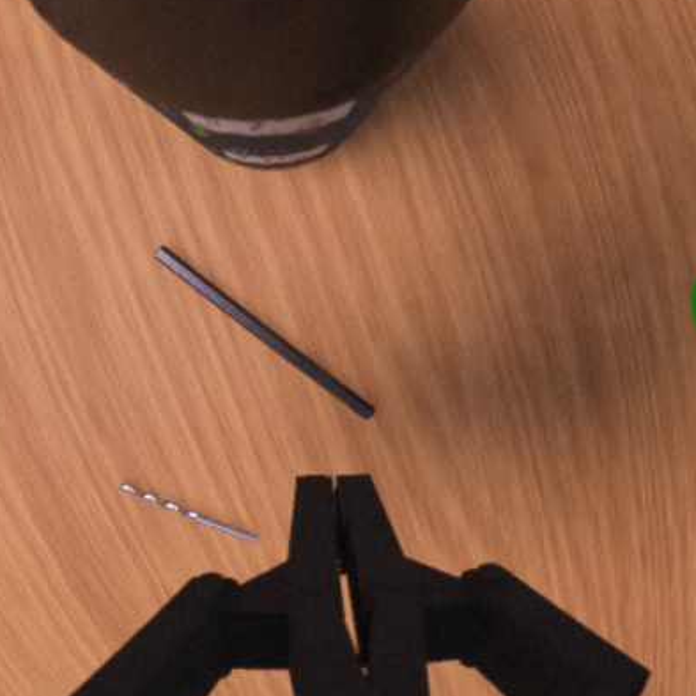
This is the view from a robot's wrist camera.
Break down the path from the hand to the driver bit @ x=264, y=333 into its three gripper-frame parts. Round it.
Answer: left: 2 centimetres; up: 2 centimetres; forward: 6 centimetres
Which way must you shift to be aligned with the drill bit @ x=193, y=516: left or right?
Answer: left
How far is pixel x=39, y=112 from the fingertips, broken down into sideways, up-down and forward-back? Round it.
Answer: left: 9 centimetres; up: 9 centimetres; forward: 6 centimetres
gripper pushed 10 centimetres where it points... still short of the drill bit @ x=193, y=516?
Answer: no
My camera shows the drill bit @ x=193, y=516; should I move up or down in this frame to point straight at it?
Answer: down
